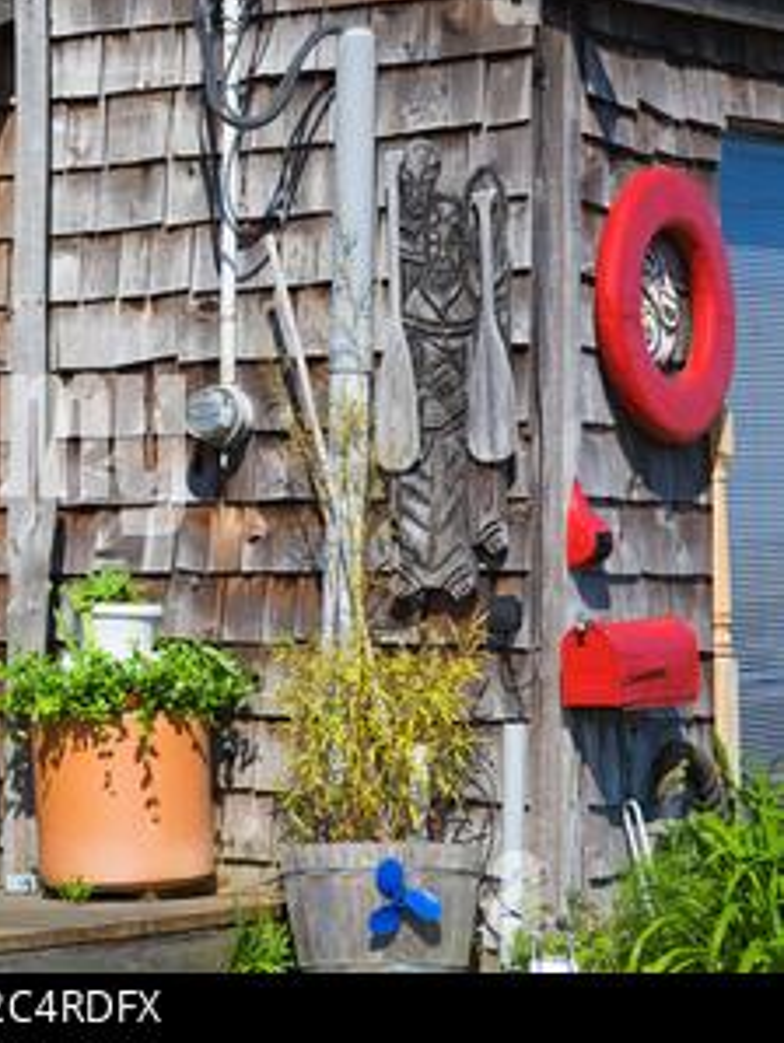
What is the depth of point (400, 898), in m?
9.352
